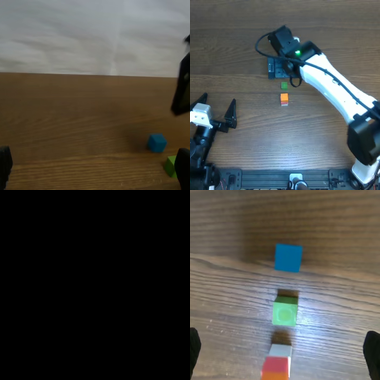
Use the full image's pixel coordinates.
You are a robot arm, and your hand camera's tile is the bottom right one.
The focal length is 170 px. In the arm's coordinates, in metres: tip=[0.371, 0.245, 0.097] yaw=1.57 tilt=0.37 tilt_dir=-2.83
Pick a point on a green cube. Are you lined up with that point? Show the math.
Green cube: at (285, 312)
Going straight down, the gripper lands at: (291, 304)
Offset right in the image ~ -0.006 m
Offset up in the image ~ -0.010 m
Image right, in the arm's axes = (cos(yaw), sin(yaw)) = (cos(1.57), sin(1.57)) = (0.001, 1.000)
Image up, in the arm's axes = (-sin(yaw), cos(yaw)) = (-1.000, 0.001)
Move = offset right * image right + offset up * image up = -0.006 * (0.001, 1.000) + (-0.010) * (-1.000, 0.001) = (0.010, -0.006) m
Target = tip + move = (0.371, 0.245) + (0.010, -0.006) = (0.381, 0.239) m
Distance to move = sqrt(0.010**2 + (-0.006)**2) = 0.012 m
Lined up (within 0.02 m)? 0.012 < 0.02, so yes
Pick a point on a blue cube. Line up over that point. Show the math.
Blue cube: at (288, 257)
Going straight down, the gripper lands at: (291, 304)
Offset right in the image ~ -0.005 m
Offset up in the image ~ 0.049 m
Image right, in the arm's axes = (cos(yaw), sin(yaw)) = (cos(1.57), sin(1.57)) = (0.001, 1.000)
Image up, in the arm's axes = (-sin(yaw), cos(yaw)) = (-1.000, 0.001)
Move = offset right * image right + offset up * image up = -0.005 * (0.001, 1.000) + 0.049 * (-1.000, 0.001) = (-0.049, -0.005) m
Target = tip + move = (0.371, 0.245) + (-0.049, -0.005) = (0.322, 0.240) m
Distance to move = sqrt((-0.049)**2 + (-0.005)**2) = 0.049 m
Lined up to begin with (within 0.02 m)? 0.049 >= 0.02, so no
